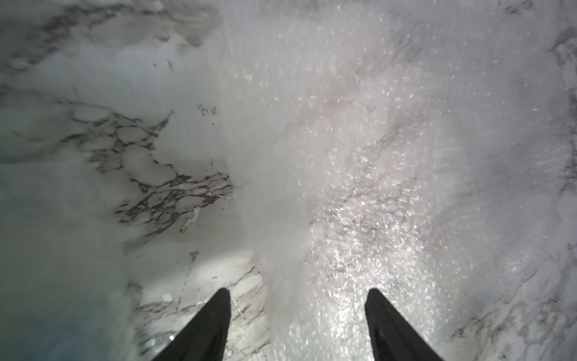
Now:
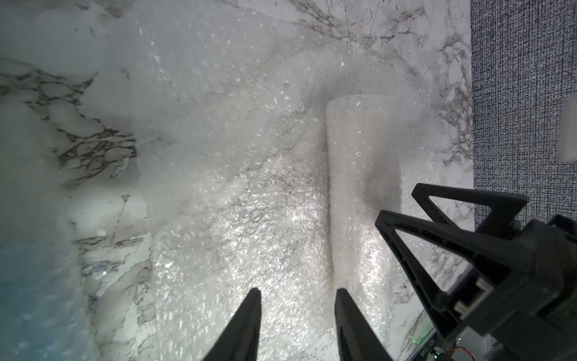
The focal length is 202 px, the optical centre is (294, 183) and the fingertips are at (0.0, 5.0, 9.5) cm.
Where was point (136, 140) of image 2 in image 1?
[209, 186]
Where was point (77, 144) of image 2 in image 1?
[149, 195]
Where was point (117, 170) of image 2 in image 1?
[187, 222]
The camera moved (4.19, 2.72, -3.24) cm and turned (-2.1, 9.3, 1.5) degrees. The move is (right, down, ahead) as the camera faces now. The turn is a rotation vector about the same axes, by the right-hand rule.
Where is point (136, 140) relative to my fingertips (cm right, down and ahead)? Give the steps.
In image 1: (209, 186)
Lens distortion: small
With the camera's turn undone = (209, 186) rotated by (2.1, -9.3, -1.5) degrees = (167, 181)
Parallax in y = 181 − 140 = 41 px
Pixels from centre = 181 − 183 = -2 px
Depth = (focal length × move down − pixels from centre × move ahead) / parallax = (202 × 2.72 − (-2) × (-3.24)) / 41 = (549.44 − 6.48) / 41 = 542.96 / 41 = 13.2 cm
Right of the camera = (x − centre x) × depth / focal length = (136 − 294) × 13.2 / 202 = -10.3 cm
Down from the camera = (y − centre y) × depth / focal length = (140 − 183) × 13.2 / 202 = -2.8 cm
From the fingertips = (right, down, depth) − fingertips = (-10.3, -2.8, 13.2) − (0.0, 5.0, 9.5) = (-10.3, -7.8, 3.7) cm
Between the fingers? no
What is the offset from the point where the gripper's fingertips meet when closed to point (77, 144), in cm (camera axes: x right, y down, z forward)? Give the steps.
In image 1: (149, 195)
Lens distortion: small
With the camera's turn undone = (149, 195) rotated by (2.1, -9.3, -1.5) degrees = (93, 194)
Parallax in y = 194 − 144 = 50 px
Pixels from centre = 194 − 183 = 11 px
Depth = (focal length × move down − pixels from centre × move ahead) / parallax = (202 × 2.72 − 11 × (-3.24)) / 50 = (549.44 − (-35.64)) / 50 = 585.08 / 50 = 11.7 cm
Right of the camera ≈ -12.6 cm
Down from the camera ≈ -2.1 cm
From the fingertips = (right, down, depth) − fingertips = (-12.6, -2.1, 11.7) − (0.0, 5.0, 9.5) = (-12.6, -7.1, 2.2) cm
Between the fingers? no
